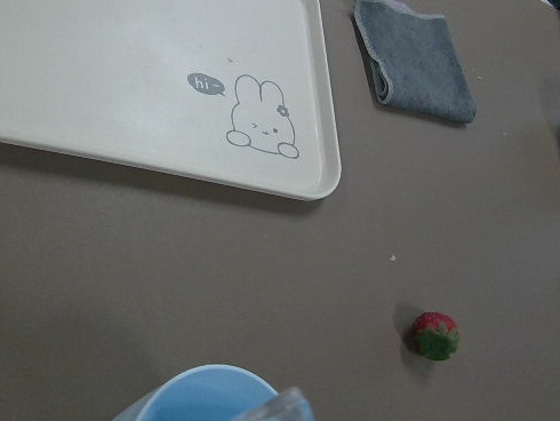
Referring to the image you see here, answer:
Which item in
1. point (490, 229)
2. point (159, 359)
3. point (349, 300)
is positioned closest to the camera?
point (159, 359)

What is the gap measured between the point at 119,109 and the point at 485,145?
14.57 inches

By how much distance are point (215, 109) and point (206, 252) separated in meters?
0.104

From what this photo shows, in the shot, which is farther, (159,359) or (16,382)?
(159,359)

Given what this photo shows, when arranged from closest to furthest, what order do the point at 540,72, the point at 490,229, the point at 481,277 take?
the point at 481,277 → the point at 490,229 → the point at 540,72

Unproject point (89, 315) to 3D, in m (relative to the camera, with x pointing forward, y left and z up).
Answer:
(0.270, 0.098, -0.054)

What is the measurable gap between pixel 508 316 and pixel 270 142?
9.89 inches

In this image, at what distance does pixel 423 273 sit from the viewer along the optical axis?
1.374 feet

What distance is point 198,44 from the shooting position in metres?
0.377

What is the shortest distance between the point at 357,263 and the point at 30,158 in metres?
0.227

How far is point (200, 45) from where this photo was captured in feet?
1.238

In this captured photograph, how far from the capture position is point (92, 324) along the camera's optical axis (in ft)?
0.882

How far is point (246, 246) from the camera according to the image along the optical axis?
0.338m

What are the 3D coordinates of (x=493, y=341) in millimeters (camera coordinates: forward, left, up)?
(434, -168, -104)

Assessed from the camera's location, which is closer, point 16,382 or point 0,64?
point 16,382

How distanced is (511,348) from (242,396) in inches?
11.90

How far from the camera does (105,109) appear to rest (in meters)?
0.316

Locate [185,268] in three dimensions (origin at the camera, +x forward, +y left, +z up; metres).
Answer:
(0.309, 0.055, -0.034)

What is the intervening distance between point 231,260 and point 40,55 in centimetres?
16.7

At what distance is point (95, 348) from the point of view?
10.46 inches

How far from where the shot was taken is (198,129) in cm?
34.9

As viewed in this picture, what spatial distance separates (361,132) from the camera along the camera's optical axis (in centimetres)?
44.2

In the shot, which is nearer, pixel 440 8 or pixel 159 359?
pixel 159 359
